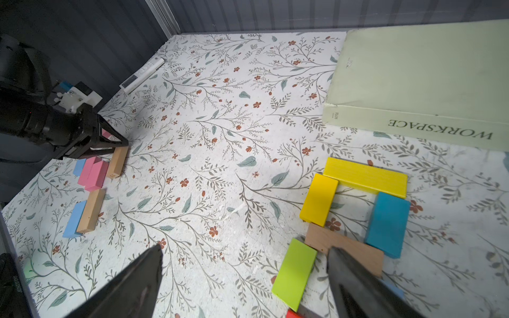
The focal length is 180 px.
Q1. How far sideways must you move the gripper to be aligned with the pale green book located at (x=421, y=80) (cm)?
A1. right by 23.3 cm

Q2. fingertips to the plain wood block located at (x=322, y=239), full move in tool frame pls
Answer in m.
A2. right by 0.086 m; down by 0.084 m; forward by 0.082 m

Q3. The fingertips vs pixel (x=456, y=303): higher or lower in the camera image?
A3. higher

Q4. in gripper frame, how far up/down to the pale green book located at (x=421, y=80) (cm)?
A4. up by 6.7 cm

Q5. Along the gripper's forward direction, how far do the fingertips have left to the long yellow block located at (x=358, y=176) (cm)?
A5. ~13.2 cm

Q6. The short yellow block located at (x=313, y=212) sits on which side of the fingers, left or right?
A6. right

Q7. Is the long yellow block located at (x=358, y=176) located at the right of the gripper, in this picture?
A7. yes

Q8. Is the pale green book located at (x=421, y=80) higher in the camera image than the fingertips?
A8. yes

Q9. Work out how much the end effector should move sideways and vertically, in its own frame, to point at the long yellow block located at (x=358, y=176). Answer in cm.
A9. right by 14.1 cm; down by 3.5 cm

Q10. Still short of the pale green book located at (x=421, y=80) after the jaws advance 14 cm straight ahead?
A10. yes

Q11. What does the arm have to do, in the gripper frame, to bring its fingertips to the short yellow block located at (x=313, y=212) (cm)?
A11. right by 8.2 cm; down by 7.0 cm; forward by 10.7 cm

